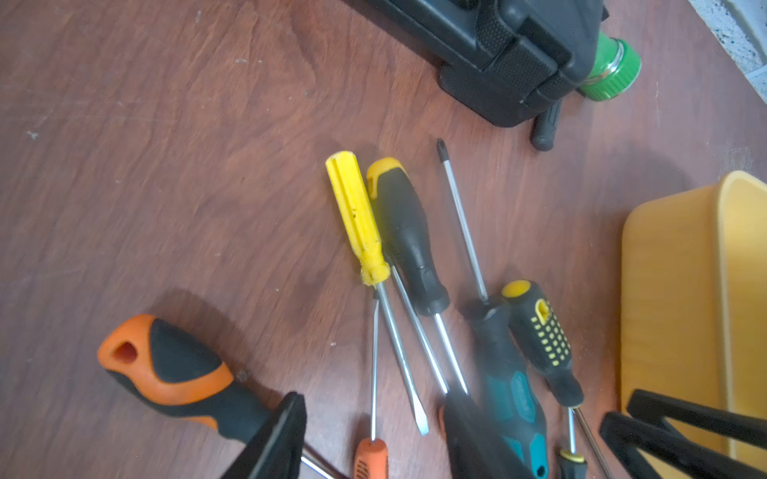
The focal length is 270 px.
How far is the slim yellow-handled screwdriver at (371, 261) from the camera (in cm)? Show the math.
True span ≈ 16.2 cm
Edge pixels: (338, 152), (425, 434)
Apparent span = √((425 − 338)² + (434 − 152)²) = 295 px
Depth = focal length × true span / apparent span = 270 × 16.2 / 295 = 14.8 cm
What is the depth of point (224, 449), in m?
0.127
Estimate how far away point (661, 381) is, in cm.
20.3
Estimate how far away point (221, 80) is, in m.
0.140
